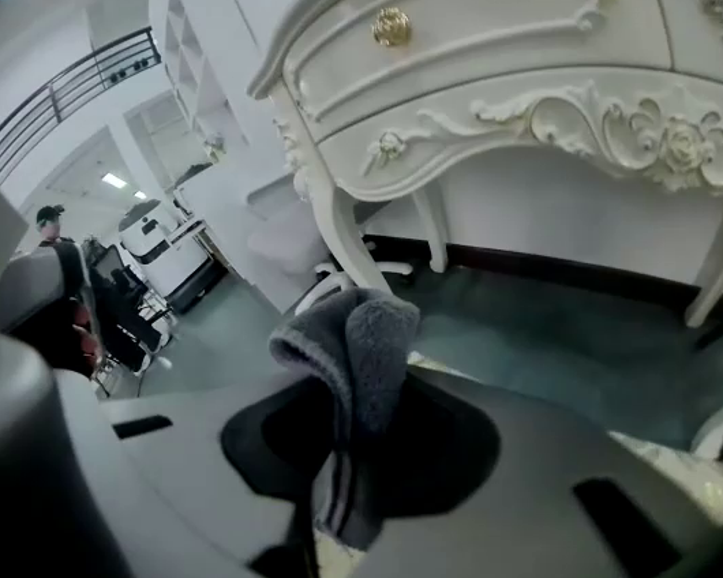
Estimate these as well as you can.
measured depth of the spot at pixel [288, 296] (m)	1.033
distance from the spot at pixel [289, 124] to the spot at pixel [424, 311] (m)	0.688
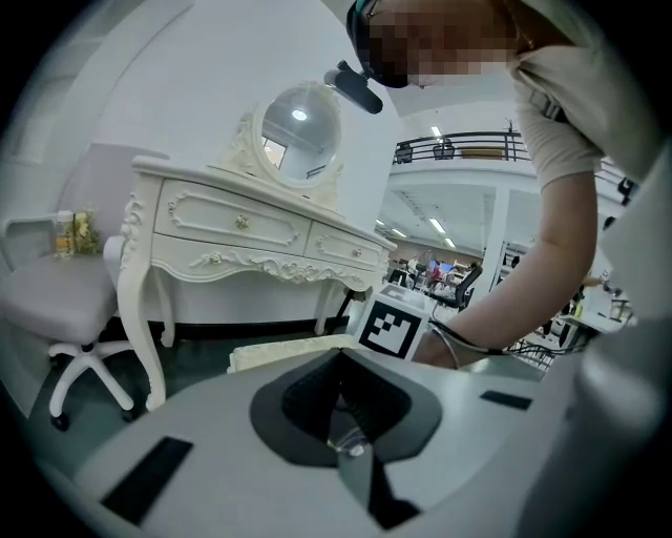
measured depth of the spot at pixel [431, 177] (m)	2.501
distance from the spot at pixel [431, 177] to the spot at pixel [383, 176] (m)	2.163
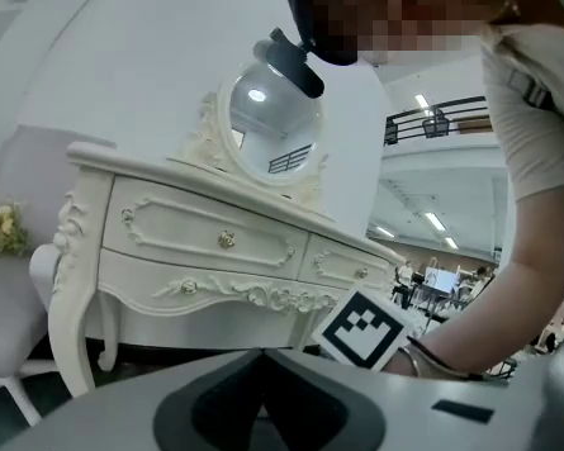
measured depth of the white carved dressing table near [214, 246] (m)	0.313
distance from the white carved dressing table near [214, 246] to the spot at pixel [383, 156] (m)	3.734
